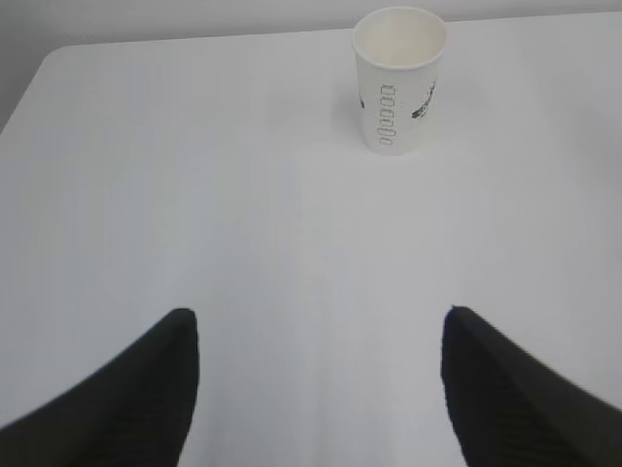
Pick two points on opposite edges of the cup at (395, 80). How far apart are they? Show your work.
Physical size ≈ 6.9 cm
Opposite edges: (357, 80), (436, 80)
Size in the image = 436 - 357 = 79 px
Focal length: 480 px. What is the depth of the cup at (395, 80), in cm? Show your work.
Distance = focal length * physical size / size in the image = 480 * 6.9 / 79 = 41.9 cm
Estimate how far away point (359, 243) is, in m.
0.423
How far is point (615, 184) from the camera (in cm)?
44.4
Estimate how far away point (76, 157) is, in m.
0.516
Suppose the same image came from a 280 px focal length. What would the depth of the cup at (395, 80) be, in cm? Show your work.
Distance = focal length * physical size / size in the image = 280 * 6.9 / 79 = 24.5 cm
